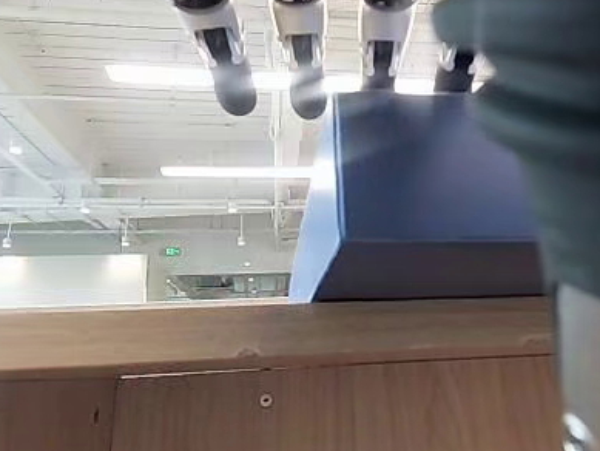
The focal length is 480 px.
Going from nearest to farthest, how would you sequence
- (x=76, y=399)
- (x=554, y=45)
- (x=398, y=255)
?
(x=554, y=45), (x=398, y=255), (x=76, y=399)

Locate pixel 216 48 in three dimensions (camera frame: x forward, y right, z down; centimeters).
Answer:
(14.8, -2.5, -5.4)

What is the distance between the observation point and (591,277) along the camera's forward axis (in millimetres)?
61

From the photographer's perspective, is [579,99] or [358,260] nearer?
[579,99]

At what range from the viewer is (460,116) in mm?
174

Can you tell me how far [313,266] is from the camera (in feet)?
0.473

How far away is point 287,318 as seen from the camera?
0.479ft

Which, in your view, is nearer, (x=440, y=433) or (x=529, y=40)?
(x=529, y=40)

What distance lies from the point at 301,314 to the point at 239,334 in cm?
3.6

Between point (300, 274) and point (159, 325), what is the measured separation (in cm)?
5.3

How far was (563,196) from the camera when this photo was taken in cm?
5.8

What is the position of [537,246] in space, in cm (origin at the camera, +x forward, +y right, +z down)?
(11.4, 5.7, 0.5)

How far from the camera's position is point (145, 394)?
0.431 m

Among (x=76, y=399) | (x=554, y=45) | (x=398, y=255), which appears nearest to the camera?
(x=554, y=45)

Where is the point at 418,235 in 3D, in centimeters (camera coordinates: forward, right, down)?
(11.2, 2.8, 0.2)

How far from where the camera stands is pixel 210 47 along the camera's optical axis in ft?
0.488

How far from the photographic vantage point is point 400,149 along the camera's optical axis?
123 millimetres

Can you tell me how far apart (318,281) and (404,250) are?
3.1 cm

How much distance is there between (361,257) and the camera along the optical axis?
0.388 feet

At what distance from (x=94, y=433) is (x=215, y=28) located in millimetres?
352

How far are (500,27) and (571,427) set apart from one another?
0.225ft

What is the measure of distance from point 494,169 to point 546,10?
8.0 cm

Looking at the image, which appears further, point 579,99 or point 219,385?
point 219,385
